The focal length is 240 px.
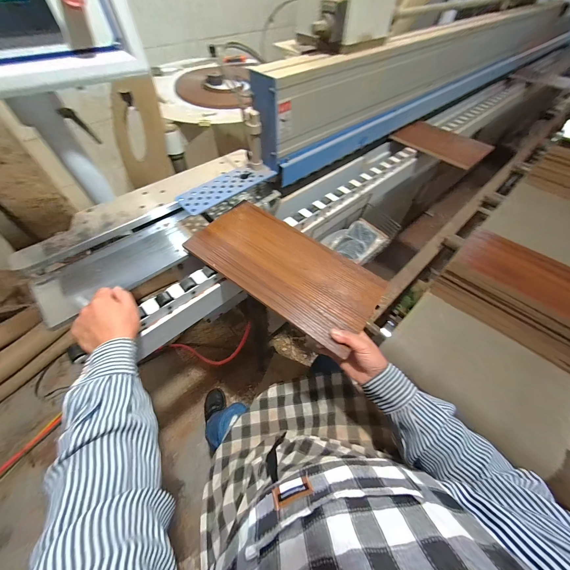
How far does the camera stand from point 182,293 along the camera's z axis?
0.453m

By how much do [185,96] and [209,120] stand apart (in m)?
0.299

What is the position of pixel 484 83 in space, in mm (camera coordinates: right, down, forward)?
(1029, -1041, 1237)

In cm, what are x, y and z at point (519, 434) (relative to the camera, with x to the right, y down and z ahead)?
(54.1, 34.6, 55.4)

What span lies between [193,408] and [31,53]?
123.1 cm

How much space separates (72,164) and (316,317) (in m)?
0.660

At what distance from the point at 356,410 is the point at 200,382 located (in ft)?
3.072

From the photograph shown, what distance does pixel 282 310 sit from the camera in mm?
430

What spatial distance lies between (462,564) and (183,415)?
1199mm

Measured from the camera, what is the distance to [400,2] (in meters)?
1.295

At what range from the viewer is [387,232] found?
75.6cm

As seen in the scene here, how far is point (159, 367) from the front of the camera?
1227 mm

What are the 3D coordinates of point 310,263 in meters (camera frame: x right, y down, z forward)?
(0.053, -0.045, 0.492)

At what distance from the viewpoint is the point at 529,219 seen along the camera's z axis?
1056 millimetres

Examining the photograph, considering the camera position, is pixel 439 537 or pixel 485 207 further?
pixel 485 207

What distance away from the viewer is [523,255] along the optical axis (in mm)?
663

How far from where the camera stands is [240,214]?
548 mm

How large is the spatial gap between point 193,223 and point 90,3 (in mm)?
373

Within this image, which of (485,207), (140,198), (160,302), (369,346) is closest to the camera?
(369,346)

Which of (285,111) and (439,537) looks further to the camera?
(285,111)

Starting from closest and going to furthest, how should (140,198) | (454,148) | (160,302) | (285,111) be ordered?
(160,302), (285,111), (140,198), (454,148)

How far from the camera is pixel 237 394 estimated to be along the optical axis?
1232 mm

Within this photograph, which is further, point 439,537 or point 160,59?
point 160,59
